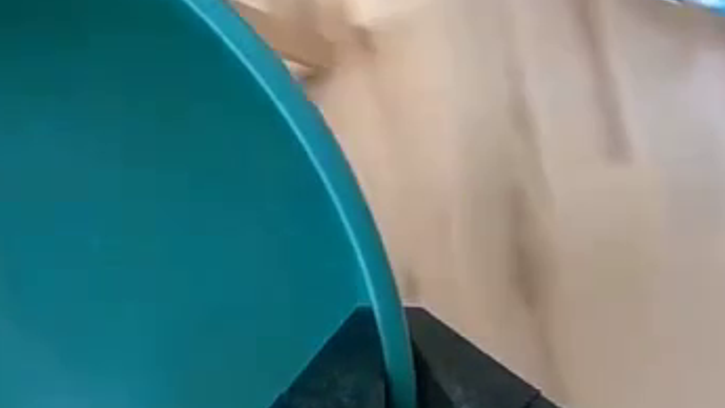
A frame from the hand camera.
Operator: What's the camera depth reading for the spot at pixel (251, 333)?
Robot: The picture puts the spot at pixel (251, 333) at a depth of 4.8 in.
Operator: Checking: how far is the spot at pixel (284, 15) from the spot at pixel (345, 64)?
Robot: The real-world distance between the spot at pixel (284, 15) and the spot at pixel (345, 64) is approximately 2.2 in.
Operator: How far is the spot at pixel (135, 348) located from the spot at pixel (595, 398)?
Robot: Taking depth into account, the spot at pixel (135, 348) and the spot at pixel (595, 398) are 10.6 in apart.
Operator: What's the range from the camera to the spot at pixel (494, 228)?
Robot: The spot at pixel (494, 228) sits 14.3 in from the camera.
